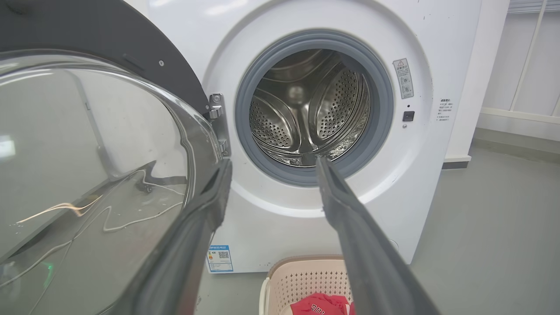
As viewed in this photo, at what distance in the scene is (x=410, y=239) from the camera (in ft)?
1.942

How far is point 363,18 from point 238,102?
286 millimetres

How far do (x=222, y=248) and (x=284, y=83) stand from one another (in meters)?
0.591

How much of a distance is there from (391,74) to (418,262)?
60.4 cm

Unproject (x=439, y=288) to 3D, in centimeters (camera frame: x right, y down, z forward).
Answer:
(45.9, 38.9, 59.0)

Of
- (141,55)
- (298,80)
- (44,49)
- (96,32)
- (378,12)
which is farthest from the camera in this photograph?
(298,80)

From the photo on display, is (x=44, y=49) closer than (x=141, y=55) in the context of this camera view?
Yes

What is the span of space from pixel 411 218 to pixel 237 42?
0.593 m

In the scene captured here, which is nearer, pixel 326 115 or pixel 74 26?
pixel 74 26

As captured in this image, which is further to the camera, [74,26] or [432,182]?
[432,182]

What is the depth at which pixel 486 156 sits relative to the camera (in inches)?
50.65

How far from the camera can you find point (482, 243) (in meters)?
0.719

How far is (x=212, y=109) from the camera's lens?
0.443m

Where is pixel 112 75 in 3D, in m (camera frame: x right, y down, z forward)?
(-0.169, -0.079, 0.215)

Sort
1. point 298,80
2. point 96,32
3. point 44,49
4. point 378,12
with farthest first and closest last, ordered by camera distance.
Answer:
1. point 298,80
2. point 378,12
3. point 96,32
4. point 44,49

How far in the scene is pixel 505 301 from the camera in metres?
0.538

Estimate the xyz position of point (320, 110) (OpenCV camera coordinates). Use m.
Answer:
(0.166, -0.163, 0.848)

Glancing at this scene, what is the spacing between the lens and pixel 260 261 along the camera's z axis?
2.020ft

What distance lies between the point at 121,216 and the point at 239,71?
0.316 meters

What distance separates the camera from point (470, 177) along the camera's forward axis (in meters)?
1.091

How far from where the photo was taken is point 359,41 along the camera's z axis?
410 mm

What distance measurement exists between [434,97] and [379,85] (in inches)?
4.51

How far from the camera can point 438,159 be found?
48.8 cm
